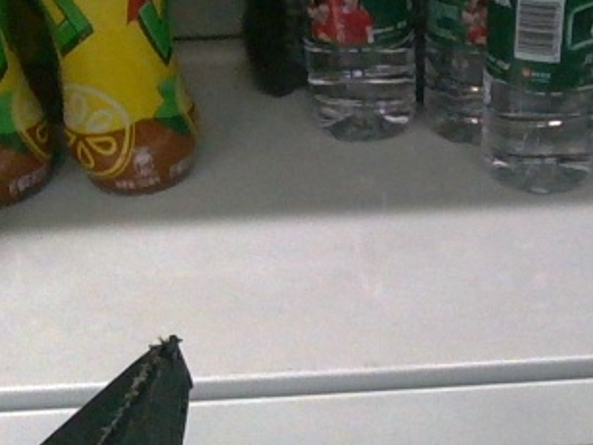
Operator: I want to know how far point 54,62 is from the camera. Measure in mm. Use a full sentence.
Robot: In this image, the depth of point 54,62 is roughly 424mm.
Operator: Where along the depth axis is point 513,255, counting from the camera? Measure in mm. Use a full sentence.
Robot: From the viewpoint of this photo, point 513,255 is 347mm away.
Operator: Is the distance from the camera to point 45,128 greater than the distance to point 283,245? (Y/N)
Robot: Y
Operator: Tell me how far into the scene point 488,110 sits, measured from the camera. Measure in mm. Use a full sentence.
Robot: The estimated depth of point 488,110 from the camera is 388mm.
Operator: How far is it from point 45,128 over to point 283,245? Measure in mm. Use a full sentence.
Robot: In the real scene, point 45,128 and point 283,245 are separated by 151mm, point to point.
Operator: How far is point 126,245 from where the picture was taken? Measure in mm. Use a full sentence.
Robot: As far as I can tell, point 126,245 is 386mm from the camera.
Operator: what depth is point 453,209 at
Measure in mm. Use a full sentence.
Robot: The camera's distance to point 453,209 comes out to 387mm.
